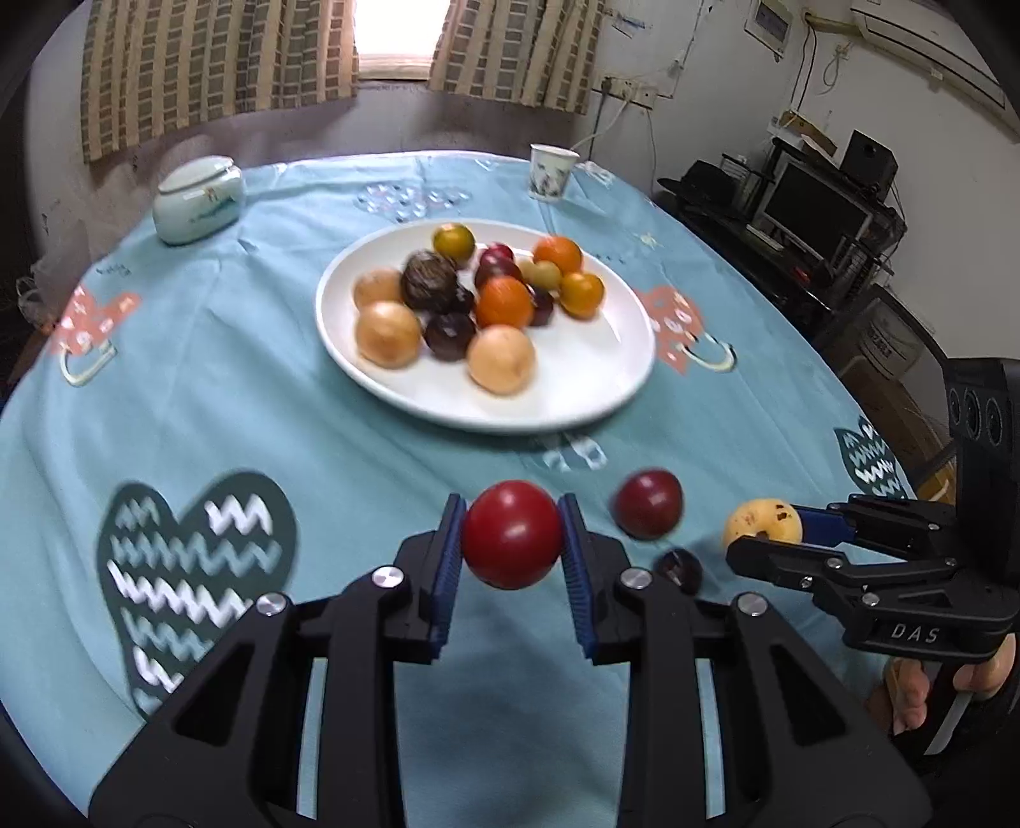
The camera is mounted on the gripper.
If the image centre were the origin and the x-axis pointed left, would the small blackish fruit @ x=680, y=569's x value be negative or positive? negative
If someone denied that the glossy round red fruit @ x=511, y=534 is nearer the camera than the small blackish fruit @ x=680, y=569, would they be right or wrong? wrong
